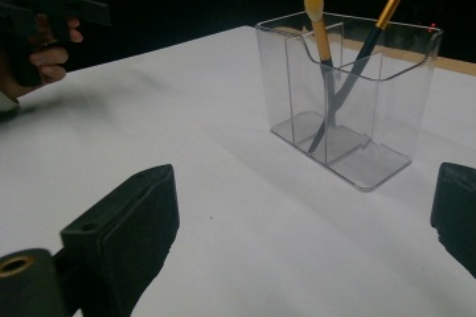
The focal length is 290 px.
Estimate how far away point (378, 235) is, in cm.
17.9
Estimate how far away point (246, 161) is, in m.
0.251
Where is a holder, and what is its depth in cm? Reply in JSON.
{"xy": [345, 115], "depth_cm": 18.8}
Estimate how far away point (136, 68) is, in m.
0.494
